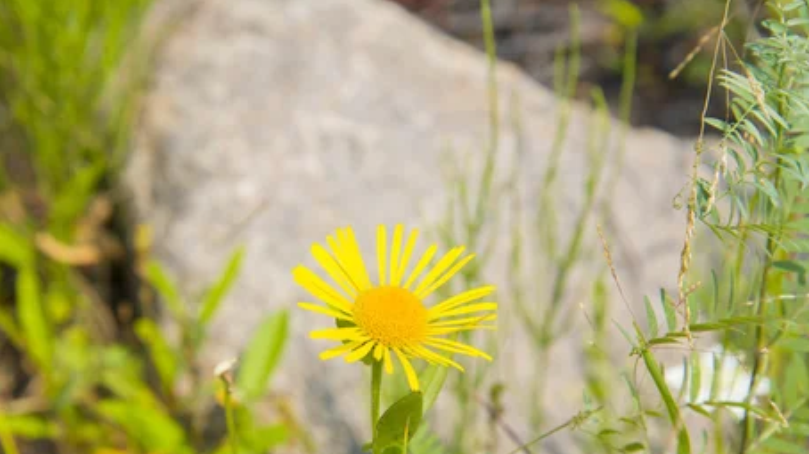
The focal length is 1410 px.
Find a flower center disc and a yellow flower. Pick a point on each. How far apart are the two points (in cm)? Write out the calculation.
Flower center disc: pixel (391, 316), depth ≈ 22.1 cm
Yellow flower: pixel (394, 303), depth ≈ 22.3 cm
Gap across the image ≈ 0.2 cm
Depth gap = 22.3 - 22.1 = 0.2 cm
Distance = √(gap across the image² + depth gap²) = √(0.2² + 0.2²) = 0.3 cm
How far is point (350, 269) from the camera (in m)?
0.230
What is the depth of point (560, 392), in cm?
37.2
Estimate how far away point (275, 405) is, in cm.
36.7
